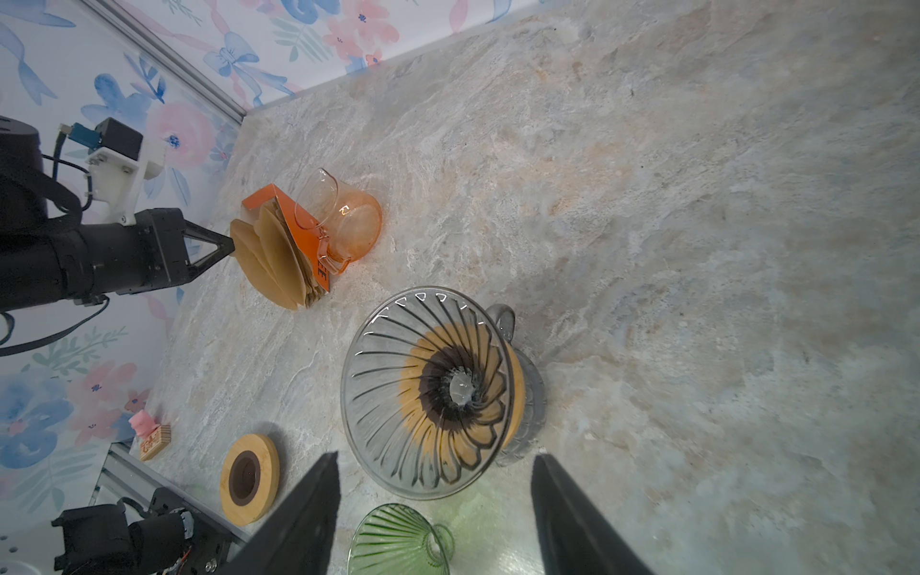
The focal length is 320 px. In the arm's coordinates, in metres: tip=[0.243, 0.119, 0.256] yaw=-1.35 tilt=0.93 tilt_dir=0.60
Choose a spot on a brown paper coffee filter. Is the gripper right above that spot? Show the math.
Brown paper coffee filter: pixel (270, 228)
Spot straight below the gripper: (502, 450)
Error right in the picture ≈ -0.306 m
Error up in the picture ≈ 0.236 m
Picture right, in the arm's axes = (cos(yaw), sin(yaw)) = (cos(-1.35), sin(-1.35)) = (0.219, -0.976)
Picture up, in the arm's axes = (-sin(yaw), cos(yaw)) = (0.976, 0.219)
Move = error right × picture right + error up × picture up = -0.306 × (0.219, -0.976) + 0.236 × (0.976, 0.219) = (0.163, 0.350) m
New position = tip + move = (0.243, 0.119) + (0.163, 0.350) = (0.406, 0.469) m
Length of the move = √(0.163² + 0.350²) = 0.386 m
Lined up (within 0.02 m)? 0.386 ≥ 0.02, so no
